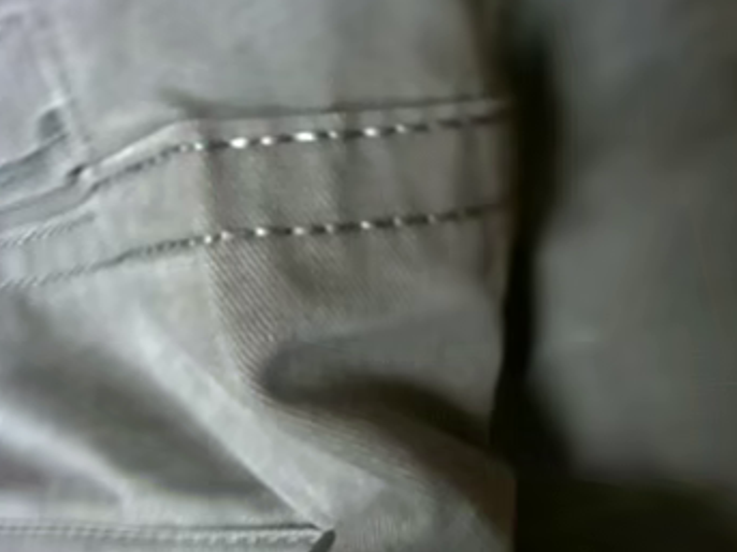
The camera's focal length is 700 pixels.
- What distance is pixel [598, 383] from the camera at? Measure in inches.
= 3.5
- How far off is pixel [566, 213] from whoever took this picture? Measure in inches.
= 3.5
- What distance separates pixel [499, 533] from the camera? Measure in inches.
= 3.2
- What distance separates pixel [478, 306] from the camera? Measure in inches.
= 3.8
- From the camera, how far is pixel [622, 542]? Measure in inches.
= 3.5
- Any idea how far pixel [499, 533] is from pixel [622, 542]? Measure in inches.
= 0.8
